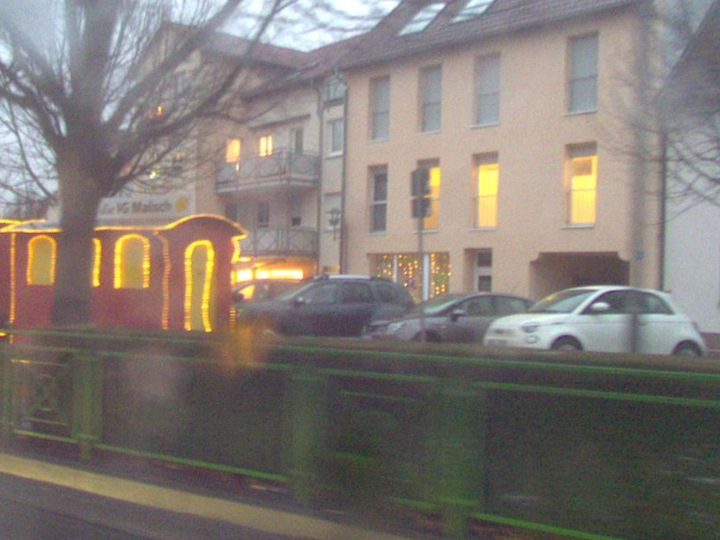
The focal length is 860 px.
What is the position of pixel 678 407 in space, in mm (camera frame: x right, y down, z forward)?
(1473, 628, 4405)

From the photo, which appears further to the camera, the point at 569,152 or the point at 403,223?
the point at 403,223

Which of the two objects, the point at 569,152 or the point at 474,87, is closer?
the point at 569,152

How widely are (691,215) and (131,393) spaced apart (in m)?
19.5

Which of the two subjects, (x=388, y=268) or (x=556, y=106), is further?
(x=388, y=268)

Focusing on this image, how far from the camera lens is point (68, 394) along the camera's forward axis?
21.8 ft

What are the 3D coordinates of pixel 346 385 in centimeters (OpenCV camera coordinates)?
(-9, 68, 532)

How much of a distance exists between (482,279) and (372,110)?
21.8 feet

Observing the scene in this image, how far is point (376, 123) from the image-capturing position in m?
29.3

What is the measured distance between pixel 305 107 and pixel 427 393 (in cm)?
2978

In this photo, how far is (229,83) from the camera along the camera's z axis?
9654 mm

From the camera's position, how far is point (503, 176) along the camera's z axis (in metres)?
25.9

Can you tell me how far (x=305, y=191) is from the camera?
3381 centimetres

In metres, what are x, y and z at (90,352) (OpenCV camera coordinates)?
(-2.09, 0.62, 6.48)

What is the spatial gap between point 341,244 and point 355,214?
302cm

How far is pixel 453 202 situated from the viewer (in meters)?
26.9

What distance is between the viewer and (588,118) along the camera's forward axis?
2446cm

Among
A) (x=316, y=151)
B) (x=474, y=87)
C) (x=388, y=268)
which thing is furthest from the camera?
(x=316, y=151)

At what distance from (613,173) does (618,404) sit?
20.4m

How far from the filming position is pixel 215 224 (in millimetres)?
11887

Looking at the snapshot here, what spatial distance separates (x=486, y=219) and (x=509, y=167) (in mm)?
1691

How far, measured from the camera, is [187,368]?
5980mm

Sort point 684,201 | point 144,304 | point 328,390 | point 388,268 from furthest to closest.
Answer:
point 388,268 → point 684,201 → point 144,304 → point 328,390
